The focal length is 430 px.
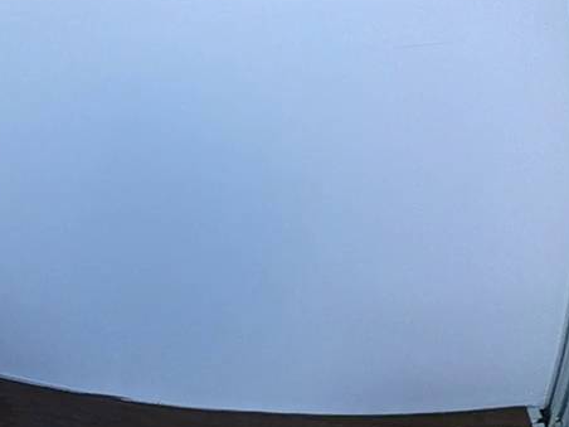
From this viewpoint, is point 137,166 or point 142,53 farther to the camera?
point 137,166

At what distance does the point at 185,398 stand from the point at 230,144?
0.37 m

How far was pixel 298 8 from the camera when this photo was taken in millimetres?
390

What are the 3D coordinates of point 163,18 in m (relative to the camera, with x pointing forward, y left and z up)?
(0.418, 0.127, 0.213)

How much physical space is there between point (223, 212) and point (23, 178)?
0.30 m

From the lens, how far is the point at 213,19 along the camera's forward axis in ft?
1.34

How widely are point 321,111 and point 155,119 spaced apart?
184mm

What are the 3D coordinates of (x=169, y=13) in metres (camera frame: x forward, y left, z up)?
(0.415, 0.120, 0.217)

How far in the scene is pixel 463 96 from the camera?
384 mm

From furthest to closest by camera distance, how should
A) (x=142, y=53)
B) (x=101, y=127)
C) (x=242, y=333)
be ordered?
(x=242, y=333) > (x=101, y=127) > (x=142, y=53)

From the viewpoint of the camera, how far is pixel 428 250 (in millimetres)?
436

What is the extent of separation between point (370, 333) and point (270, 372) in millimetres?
142

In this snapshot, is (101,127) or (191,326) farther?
(191,326)

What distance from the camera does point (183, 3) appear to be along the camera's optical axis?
1.341 ft

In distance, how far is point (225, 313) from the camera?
0.51m

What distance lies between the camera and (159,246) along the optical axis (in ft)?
1.65

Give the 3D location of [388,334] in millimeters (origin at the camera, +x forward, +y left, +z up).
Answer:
(472, -122, -138)

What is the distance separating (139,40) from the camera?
43.1cm

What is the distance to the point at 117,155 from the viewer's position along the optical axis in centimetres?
47.8

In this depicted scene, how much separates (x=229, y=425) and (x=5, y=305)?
0.43 metres

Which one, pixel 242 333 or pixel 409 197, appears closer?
pixel 409 197

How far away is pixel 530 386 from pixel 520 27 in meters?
0.42

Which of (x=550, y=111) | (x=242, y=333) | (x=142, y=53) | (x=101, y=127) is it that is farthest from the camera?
(x=242, y=333)
